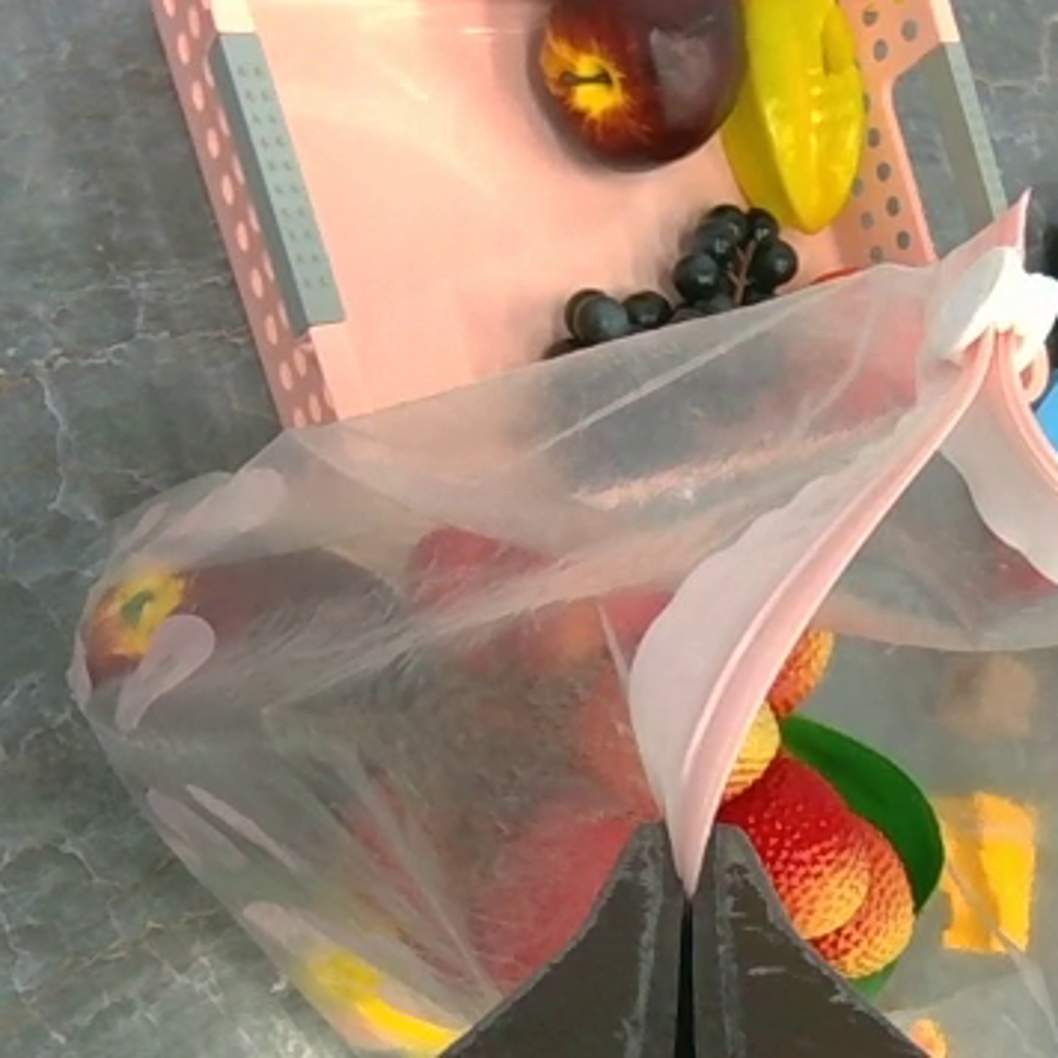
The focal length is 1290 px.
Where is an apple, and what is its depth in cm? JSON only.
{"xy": [646, 31], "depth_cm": 43.8}
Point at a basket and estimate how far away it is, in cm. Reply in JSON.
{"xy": [420, 218], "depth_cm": 44.8}
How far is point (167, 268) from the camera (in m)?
0.401
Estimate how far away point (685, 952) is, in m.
0.108
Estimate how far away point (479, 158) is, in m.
0.464
